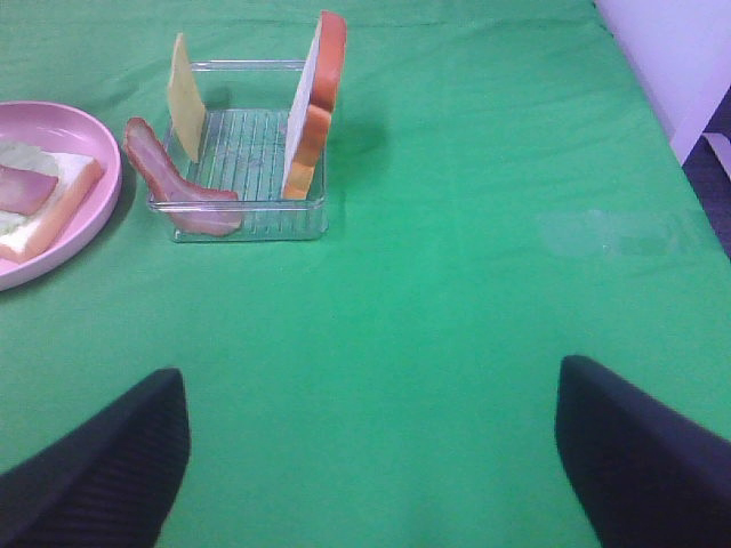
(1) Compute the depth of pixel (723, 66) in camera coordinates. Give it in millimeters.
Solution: Around 593 mm.
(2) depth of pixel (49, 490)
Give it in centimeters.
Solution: It's 7.4 cm away.
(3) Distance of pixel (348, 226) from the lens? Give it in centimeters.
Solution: The camera is 47.3 cm from pixel (348, 226).
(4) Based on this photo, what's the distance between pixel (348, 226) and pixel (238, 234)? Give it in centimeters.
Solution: Straight line: 9.0 cm.
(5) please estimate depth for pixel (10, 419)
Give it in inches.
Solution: Estimated at 14.3 in.
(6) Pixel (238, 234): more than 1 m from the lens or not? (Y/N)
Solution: N.
